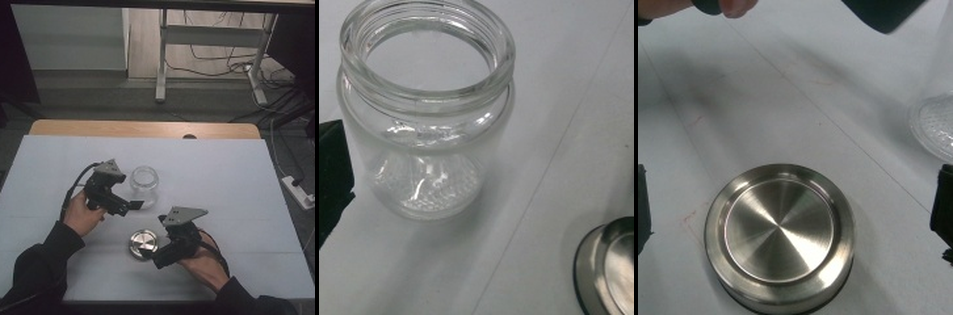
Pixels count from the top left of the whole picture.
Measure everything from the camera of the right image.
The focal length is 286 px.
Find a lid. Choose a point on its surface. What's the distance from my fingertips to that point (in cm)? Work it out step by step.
Where the fingertips would meet: pixel (786, 174), depth ~ 11.2 cm
Lid: pixel (778, 232), depth ~ 13.3 cm
Ahead = object depth - fingertip depth = 13.3 - 11.2 = 2.1 cm
Right of the fingertips ~ -0.2 cm
Down from the fingertips ~ 2.9 cm
Straight-line distance = sqrt(ahead**2 + right**2 + down**2) = sqrt(2.1**2 + (-0.2)**2 + 2.9**2) = 3.6 cm
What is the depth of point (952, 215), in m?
0.078
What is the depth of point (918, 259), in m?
0.136
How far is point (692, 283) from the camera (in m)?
0.140
